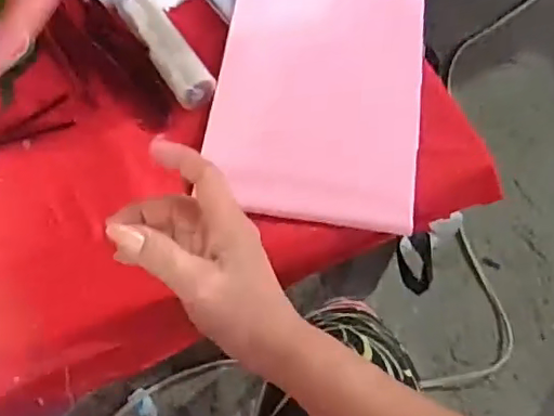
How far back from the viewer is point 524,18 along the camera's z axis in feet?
4.751

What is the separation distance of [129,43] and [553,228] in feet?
2.624

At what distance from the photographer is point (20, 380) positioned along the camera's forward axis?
470mm

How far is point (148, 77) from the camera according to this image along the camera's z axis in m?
0.561

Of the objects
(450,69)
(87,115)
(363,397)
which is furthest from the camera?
(450,69)

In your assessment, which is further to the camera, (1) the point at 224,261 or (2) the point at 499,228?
(2) the point at 499,228

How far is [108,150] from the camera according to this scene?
533 millimetres

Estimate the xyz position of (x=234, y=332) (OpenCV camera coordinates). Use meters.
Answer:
(-0.024, 0.065, 0.331)

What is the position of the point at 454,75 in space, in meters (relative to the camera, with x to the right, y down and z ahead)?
(0.324, -0.246, 1.188)

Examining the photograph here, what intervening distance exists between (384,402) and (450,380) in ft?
2.324

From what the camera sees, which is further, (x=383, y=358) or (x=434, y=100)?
(x=434, y=100)

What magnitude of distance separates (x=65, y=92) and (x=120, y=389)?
0.527m

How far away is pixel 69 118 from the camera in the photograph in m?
0.538

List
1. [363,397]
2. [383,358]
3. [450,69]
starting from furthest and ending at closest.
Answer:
[450,69], [383,358], [363,397]

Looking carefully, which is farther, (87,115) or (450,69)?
(450,69)

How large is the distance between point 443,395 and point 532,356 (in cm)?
14.3

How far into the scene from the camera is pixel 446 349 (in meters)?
0.995

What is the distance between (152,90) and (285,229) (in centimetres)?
17.5

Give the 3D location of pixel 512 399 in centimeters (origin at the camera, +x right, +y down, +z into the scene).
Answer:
(34.0, 27.9, 95.7)

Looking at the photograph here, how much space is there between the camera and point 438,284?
101.2cm

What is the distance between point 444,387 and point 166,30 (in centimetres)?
70.0

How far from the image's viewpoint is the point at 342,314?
0.505 meters

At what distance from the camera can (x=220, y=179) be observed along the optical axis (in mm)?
360
